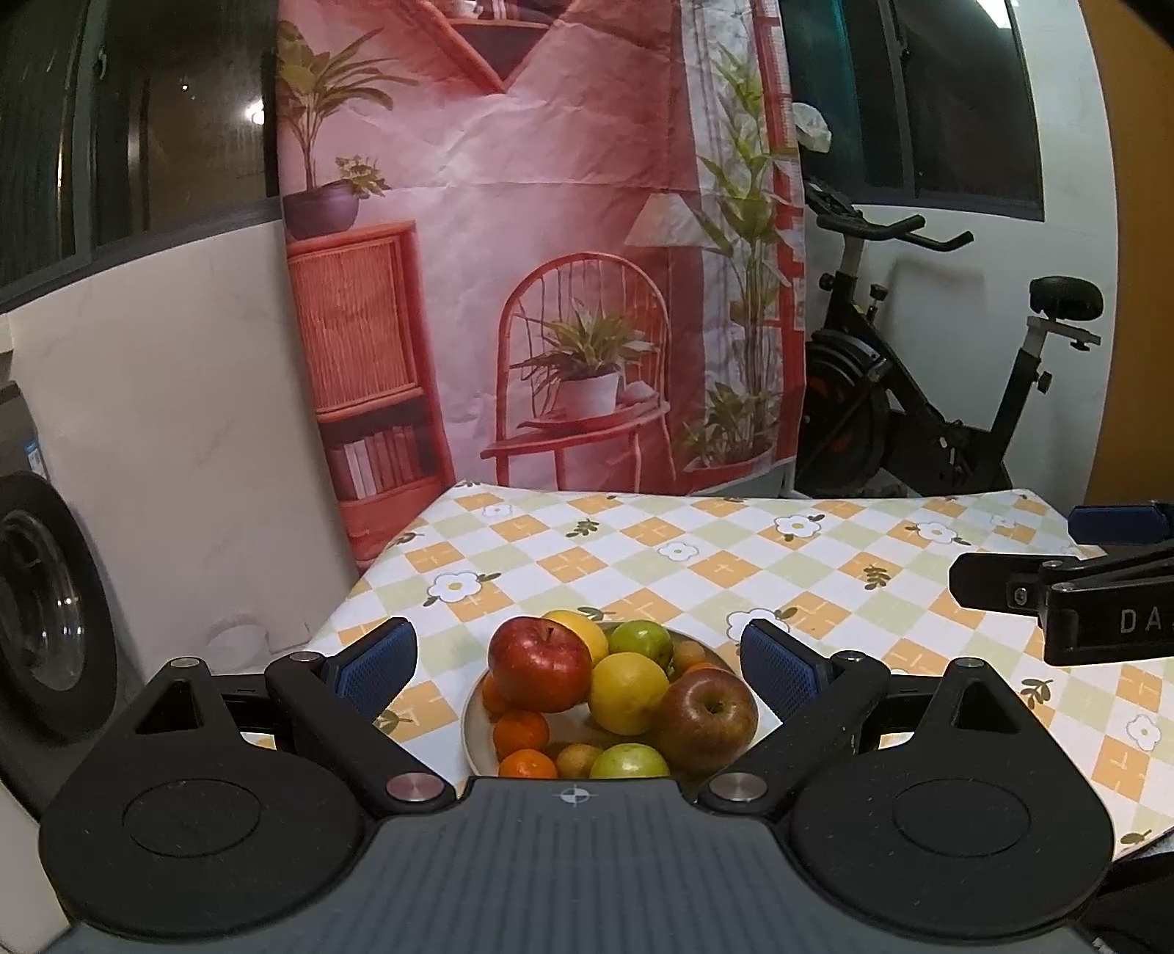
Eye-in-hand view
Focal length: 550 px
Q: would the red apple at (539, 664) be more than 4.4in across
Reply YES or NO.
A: NO.
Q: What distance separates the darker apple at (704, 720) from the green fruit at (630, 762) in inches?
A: 1.9
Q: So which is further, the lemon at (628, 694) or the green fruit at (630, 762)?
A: lemon
